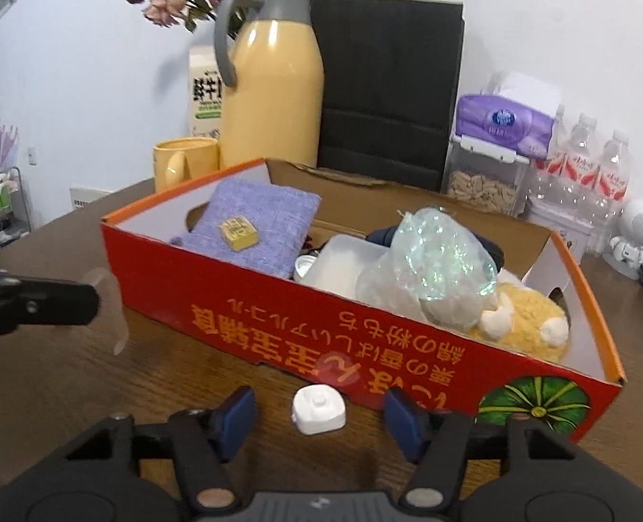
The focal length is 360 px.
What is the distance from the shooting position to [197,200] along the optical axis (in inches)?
11.96

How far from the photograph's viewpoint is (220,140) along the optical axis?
0.468 meters

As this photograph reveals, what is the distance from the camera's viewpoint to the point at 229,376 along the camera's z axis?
0.199m

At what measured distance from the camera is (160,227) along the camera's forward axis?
0.866ft

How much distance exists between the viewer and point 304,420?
168mm

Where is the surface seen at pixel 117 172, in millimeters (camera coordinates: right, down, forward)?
(-621, -292, 945)

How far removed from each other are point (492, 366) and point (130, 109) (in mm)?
1035

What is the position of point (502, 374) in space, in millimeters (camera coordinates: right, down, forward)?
(82, 49, 138)

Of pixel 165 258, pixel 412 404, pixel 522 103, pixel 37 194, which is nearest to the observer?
pixel 412 404

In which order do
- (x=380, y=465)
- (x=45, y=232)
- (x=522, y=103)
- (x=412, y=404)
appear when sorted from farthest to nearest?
(x=522, y=103), (x=45, y=232), (x=380, y=465), (x=412, y=404)

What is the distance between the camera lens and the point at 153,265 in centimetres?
20.3

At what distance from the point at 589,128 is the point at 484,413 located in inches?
21.44

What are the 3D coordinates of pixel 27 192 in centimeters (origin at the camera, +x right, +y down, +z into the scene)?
(-140.1, -39.4, 125.7)

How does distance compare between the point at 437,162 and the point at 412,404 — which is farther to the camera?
the point at 437,162

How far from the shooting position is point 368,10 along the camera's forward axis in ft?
1.447

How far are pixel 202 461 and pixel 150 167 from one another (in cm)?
98.1

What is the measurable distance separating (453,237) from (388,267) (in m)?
0.032

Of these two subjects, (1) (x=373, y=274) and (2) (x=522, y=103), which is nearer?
(1) (x=373, y=274)

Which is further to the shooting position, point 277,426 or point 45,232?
point 45,232

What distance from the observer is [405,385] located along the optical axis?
165 millimetres

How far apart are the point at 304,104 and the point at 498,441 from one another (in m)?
0.439

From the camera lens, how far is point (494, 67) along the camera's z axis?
0.480 meters

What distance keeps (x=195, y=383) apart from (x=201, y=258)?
75mm
